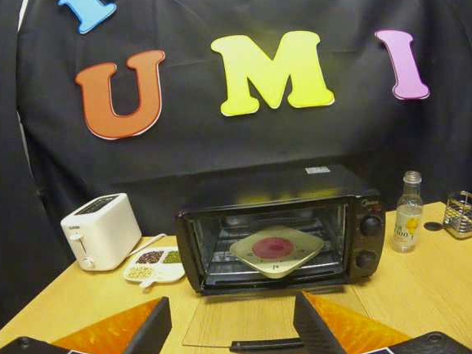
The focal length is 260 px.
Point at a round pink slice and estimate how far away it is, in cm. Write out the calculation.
Position in the image: (271, 248)
Edge pixels: (252, 250), (292, 245)
Size in pixels = sqrt((292 - 252)^2 + (250 - 245)^2) = 40 px
Actual size ≈ 7.2 cm
Distance = focal length * actual size / size in pixels = 260 * 7.2 / 40 = 46.8 cm
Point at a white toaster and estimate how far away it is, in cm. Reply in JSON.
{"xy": [101, 227], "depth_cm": 52.2}
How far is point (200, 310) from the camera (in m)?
0.396
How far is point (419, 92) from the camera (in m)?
0.625
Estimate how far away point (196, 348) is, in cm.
30.8
